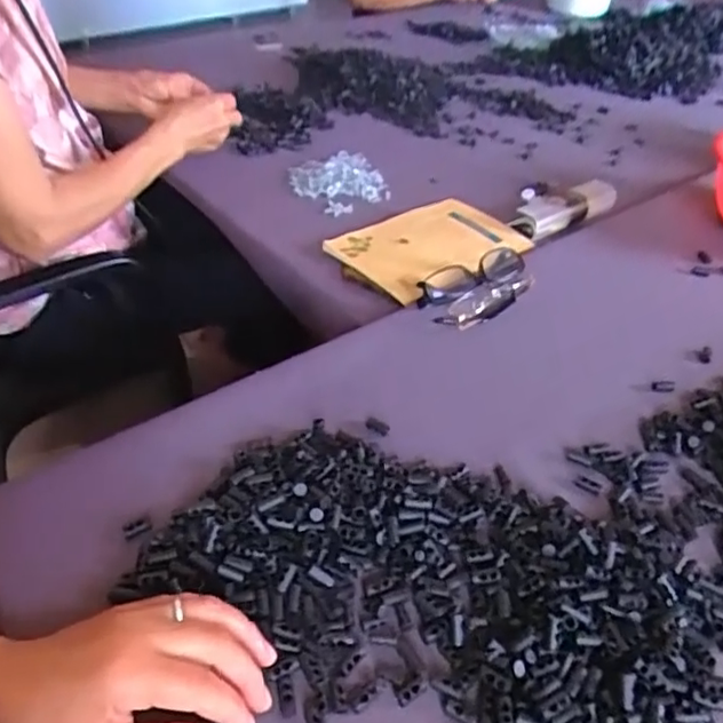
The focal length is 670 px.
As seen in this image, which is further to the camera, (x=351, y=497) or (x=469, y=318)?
(x=469, y=318)

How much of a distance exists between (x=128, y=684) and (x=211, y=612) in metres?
0.057

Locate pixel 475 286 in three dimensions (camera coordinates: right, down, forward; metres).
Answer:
(0.115, -0.075, 0.672)

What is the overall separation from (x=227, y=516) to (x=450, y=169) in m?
0.776

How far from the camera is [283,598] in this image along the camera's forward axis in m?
0.412

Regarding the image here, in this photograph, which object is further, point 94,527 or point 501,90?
point 501,90

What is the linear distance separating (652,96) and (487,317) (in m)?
0.955

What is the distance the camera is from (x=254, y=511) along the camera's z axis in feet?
1.451

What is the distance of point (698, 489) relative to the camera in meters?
0.511

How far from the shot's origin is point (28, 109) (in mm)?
688

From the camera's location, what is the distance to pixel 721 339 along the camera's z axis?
68.0cm

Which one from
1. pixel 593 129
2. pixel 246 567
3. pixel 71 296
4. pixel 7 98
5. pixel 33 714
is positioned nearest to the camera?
pixel 33 714

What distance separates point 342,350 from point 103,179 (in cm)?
41.3

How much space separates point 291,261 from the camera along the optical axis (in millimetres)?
801

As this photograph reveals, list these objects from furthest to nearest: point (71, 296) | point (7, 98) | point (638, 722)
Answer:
1. point (71, 296)
2. point (7, 98)
3. point (638, 722)

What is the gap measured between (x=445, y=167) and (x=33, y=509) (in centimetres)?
82.0

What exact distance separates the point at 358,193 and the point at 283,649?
25.56 inches

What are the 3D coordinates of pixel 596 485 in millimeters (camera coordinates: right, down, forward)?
(178, 94, 507)

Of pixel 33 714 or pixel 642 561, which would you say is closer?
pixel 33 714

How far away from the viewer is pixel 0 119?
63.4cm

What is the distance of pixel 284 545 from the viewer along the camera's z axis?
434 millimetres

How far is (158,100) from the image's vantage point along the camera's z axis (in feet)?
3.039

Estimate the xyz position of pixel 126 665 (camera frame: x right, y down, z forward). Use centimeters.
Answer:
(-11.2, 14.5, 31.9)
